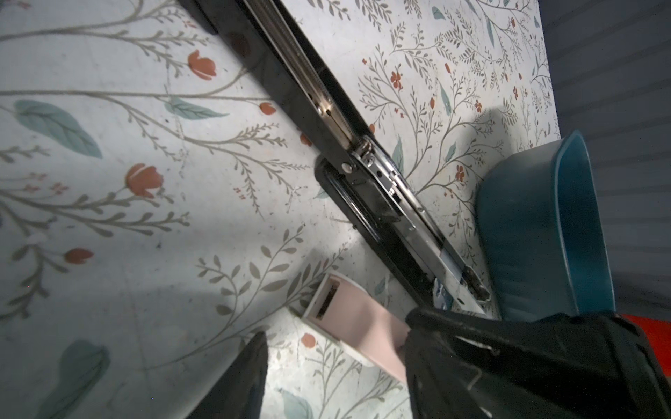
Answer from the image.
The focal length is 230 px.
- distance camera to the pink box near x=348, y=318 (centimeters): 10.6
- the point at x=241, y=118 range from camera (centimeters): 11.3
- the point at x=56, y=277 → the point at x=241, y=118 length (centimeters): 8.5
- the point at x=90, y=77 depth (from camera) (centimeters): 8.4
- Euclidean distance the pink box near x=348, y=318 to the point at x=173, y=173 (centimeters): 9.5
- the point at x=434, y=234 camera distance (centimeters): 14.7
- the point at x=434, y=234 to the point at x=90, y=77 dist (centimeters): 17.2
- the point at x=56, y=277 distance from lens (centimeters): 7.6
